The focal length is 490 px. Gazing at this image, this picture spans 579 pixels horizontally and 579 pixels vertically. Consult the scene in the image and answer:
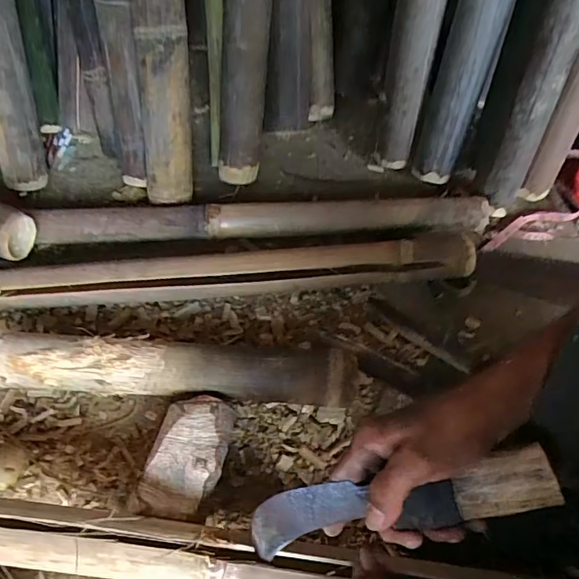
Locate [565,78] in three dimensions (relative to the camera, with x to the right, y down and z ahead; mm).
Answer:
(337, -252, 678)

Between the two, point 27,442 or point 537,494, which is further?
point 27,442

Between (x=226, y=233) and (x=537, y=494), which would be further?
(x=226, y=233)

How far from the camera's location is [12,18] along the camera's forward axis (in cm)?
65.2

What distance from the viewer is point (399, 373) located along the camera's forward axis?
0.604 metres

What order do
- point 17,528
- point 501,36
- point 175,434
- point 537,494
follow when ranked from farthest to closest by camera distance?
point 501,36 → point 175,434 → point 17,528 → point 537,494

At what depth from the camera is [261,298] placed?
2.159ft

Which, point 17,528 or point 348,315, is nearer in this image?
point 17,528

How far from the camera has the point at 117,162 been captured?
796 millimetres

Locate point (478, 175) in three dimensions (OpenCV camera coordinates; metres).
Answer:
(0.277, -0.161, 0.786)

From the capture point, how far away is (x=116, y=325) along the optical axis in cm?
62.3

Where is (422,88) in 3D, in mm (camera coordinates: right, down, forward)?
(181, -271, 747)

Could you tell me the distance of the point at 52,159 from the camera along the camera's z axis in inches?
31.67

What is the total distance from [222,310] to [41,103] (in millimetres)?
438

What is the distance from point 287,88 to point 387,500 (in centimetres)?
63.8

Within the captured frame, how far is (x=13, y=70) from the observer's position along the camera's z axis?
670mm

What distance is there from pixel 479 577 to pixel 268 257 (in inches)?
16.23

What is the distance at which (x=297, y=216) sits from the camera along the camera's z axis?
70.1 centimetres

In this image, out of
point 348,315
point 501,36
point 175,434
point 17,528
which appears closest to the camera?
point 17,528

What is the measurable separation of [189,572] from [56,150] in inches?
27.67

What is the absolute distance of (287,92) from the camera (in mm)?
796

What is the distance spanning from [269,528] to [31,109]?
643mm

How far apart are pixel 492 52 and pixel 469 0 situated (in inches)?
2.96
